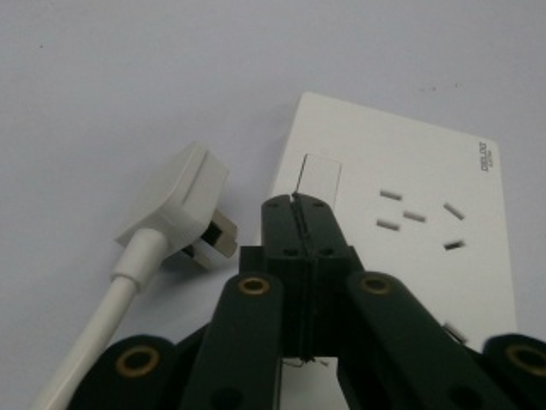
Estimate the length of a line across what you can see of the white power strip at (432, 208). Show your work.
Real span ≈ 9.4 cm
Endpoints: (299, 109), (509, 265)
Apparent span = √((509 − 299)² + (265 − 109)²) = 262 px
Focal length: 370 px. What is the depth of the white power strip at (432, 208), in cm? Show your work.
Depth = focal length × real span / apparent span = 370 × 9.4 / 262 = 13.3 cm
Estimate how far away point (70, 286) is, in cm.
13.2
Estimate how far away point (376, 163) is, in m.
0.14
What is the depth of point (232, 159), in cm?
16.6
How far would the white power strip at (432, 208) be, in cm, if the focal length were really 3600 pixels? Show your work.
Depth = focal length × real span / apparent span = 3600 × 9.4 / 262 = 129.2 cm
